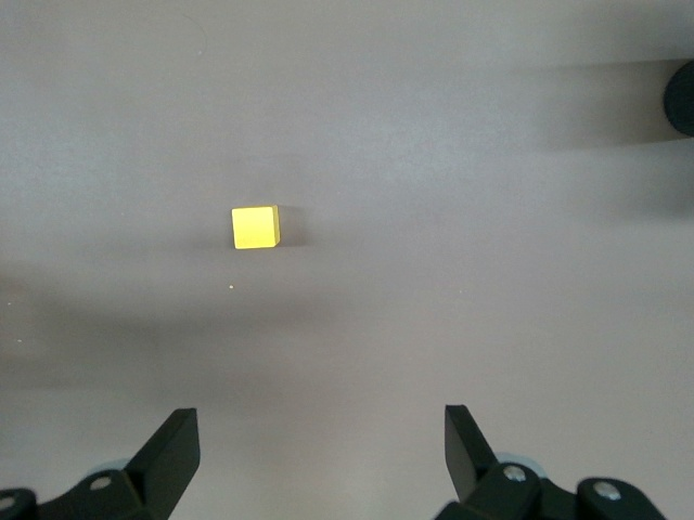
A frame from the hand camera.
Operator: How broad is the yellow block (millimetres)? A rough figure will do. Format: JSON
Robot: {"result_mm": 54}
